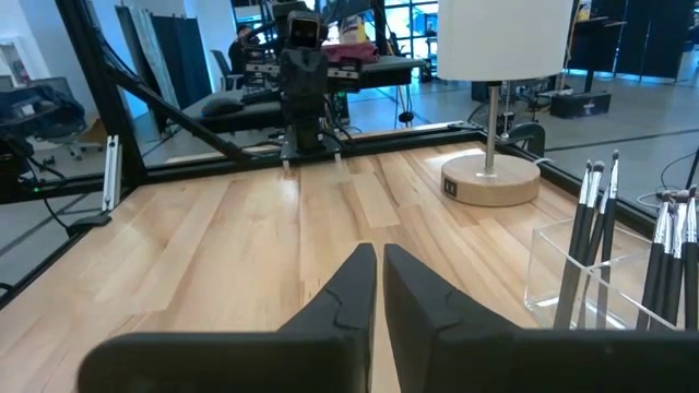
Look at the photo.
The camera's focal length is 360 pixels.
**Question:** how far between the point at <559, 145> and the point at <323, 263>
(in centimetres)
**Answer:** 330.1 cm.

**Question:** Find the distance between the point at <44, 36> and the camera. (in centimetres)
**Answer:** 349.3 cm.

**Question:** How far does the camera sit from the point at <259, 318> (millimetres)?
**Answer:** 339 mm.

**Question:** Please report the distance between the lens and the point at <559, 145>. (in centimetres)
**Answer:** 306.6 cm.

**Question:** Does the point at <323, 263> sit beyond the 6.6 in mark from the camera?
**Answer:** Yes.

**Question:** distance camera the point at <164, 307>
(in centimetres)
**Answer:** 36.8 cm.

